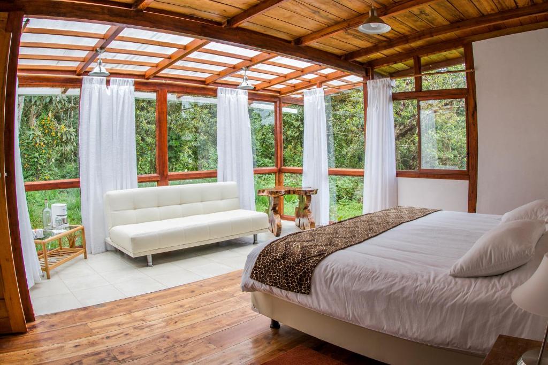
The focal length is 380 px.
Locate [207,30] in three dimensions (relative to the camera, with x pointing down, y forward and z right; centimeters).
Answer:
(-146, 368, -64)

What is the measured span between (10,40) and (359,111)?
4.60m

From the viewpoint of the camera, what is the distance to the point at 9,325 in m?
2.78

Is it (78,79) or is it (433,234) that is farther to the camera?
(78,79)

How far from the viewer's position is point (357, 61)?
5453 millimetres

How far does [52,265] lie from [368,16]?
13.2 ft

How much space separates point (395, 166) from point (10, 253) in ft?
15.0

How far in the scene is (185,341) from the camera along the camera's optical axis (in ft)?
8.64

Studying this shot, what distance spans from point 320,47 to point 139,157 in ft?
9.69

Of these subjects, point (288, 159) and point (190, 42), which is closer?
point (190, 42)

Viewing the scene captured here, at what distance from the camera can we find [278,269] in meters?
2.49

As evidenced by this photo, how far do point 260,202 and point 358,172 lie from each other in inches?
72.7

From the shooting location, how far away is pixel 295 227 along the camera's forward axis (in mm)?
6316

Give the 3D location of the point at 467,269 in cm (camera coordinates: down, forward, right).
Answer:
(44, 194, 98)

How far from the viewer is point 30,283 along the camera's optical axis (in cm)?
359

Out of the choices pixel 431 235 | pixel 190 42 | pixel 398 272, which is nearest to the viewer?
pixel 398 272

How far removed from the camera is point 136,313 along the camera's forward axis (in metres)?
3.10

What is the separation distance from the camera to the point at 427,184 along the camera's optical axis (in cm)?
512

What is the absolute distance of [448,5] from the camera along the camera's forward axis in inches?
145

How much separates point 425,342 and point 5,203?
115 inches

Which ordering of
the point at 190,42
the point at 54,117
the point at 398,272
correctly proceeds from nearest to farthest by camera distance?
the point at 398,272 → the point at 190,42 → the point at 54,117

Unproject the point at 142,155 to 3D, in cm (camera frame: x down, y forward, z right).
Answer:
(-39, 558, -191)

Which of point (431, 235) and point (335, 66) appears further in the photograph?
point (335, 66)
